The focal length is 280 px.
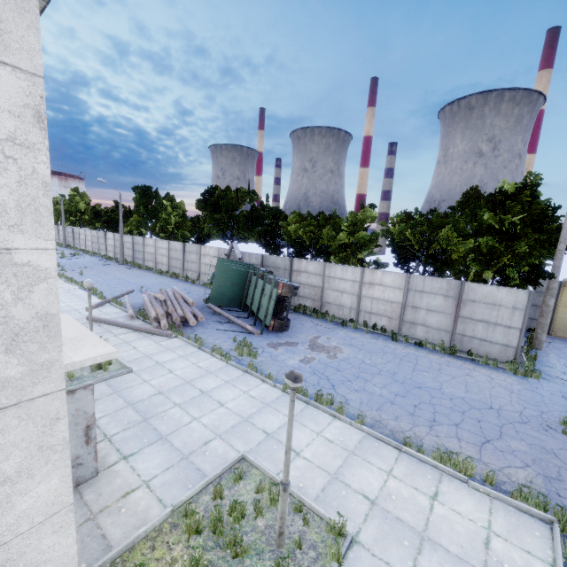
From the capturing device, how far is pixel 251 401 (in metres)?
9.43

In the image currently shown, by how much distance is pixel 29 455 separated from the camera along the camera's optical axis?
2.65m

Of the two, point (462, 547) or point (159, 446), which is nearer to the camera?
point (462, 547)

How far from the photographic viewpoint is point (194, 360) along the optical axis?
39.6ft

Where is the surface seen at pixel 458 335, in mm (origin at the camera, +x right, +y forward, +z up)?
(9393, 15219, -2782)

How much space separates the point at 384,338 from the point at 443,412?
6.83 meters

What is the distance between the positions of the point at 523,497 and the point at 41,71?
10730 millimetres

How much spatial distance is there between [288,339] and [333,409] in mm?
6294

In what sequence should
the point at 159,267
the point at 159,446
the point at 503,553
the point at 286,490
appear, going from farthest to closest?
the point at 159,267 > the point at 159,446 > the point at 503,553 > the point at 286,490

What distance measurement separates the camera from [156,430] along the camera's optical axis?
7824mm

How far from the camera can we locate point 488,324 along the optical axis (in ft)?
47.1

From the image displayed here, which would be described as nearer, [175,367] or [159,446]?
[159,446]

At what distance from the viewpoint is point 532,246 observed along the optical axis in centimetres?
1769

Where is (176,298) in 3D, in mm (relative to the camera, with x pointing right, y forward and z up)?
(-6943, 18438, -951)

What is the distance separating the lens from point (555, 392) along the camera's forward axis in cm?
1152

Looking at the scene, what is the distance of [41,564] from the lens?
9.44 feet

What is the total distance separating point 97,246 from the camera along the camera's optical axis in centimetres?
4503

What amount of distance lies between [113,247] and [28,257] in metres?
45.2

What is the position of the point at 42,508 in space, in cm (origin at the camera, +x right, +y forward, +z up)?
(-238, 280, -222)

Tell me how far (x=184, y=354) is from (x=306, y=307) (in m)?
10.6

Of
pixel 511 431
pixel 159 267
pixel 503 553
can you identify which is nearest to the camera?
pixel 503 553

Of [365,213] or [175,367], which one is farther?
[365,213]

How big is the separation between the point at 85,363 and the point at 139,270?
3096 cm
